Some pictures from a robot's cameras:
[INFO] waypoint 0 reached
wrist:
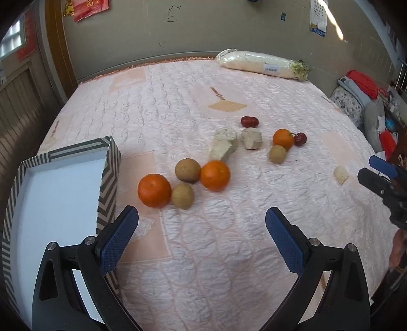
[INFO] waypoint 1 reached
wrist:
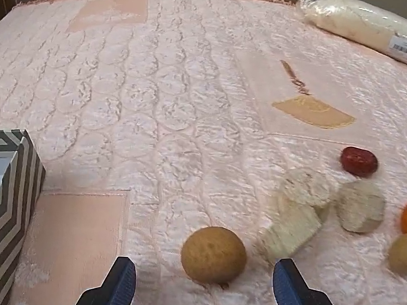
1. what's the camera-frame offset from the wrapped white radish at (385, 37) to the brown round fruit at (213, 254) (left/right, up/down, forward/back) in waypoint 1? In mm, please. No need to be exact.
Left: 254 millimetres; down: 247 millimetres; back: 185 millimetres.
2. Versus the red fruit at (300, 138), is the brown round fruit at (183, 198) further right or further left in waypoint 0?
Left.
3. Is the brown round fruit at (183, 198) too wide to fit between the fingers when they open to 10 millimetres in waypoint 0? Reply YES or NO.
YES.
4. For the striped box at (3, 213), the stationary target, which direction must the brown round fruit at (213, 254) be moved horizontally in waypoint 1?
Left.
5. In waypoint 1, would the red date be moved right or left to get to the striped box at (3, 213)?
Left.
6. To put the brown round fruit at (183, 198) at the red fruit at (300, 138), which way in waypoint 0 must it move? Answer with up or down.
Up.
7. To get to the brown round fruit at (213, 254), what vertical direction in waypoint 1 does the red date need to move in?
Down.
